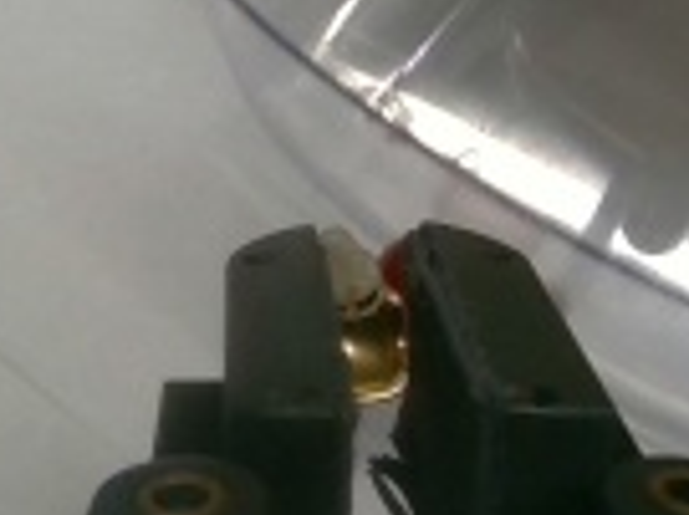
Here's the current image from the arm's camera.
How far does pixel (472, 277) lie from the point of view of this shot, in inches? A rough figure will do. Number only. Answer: 4
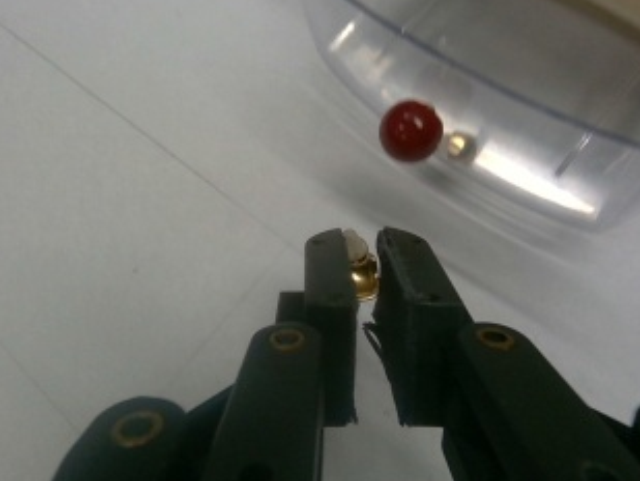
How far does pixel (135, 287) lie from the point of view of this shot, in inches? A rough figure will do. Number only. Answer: 6
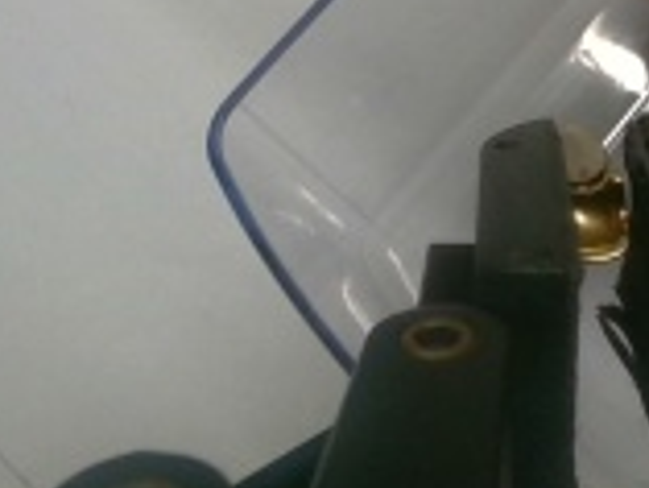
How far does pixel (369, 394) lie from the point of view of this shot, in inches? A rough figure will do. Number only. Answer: 3
